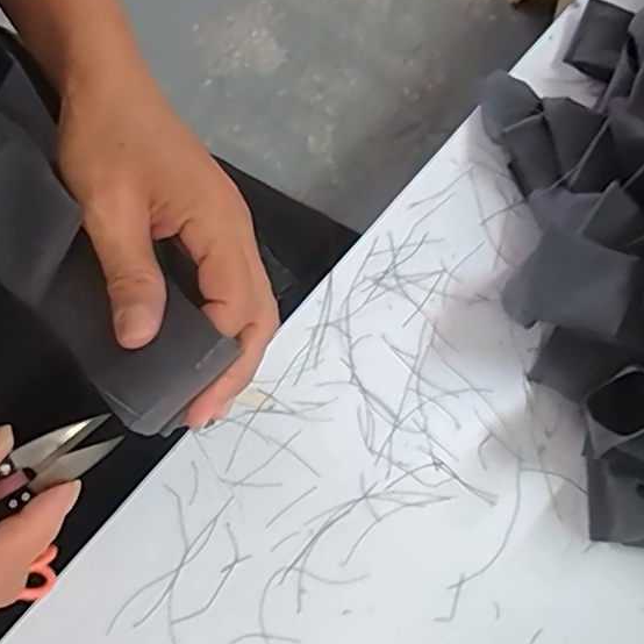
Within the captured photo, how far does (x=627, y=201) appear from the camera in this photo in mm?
348

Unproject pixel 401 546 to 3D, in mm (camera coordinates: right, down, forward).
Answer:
(39, 113, 340)

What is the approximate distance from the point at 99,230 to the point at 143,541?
0.172 meters

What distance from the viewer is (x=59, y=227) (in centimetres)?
23.3

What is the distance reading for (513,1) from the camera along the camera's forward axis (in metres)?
1.459

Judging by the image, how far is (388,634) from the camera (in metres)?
0.329

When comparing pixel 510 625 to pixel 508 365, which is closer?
pixel 510 625

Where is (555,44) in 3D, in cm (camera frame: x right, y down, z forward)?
(14.2, -17.0, 42.8)

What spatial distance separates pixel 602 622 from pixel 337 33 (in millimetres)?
1328

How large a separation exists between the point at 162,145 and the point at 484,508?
0.238 meters

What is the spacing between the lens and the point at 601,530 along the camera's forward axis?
34.3 centimetres

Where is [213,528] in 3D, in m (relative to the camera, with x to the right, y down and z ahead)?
(-0.055, 0.103, 0.334)

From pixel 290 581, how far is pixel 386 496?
0.209 feet

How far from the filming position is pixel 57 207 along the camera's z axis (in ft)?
0.765

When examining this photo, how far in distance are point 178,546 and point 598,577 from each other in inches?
8.28

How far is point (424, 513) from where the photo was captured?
34.5cm

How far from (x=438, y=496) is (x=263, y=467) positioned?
0.091 meters

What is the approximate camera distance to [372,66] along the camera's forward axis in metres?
1.384

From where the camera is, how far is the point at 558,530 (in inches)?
13.72
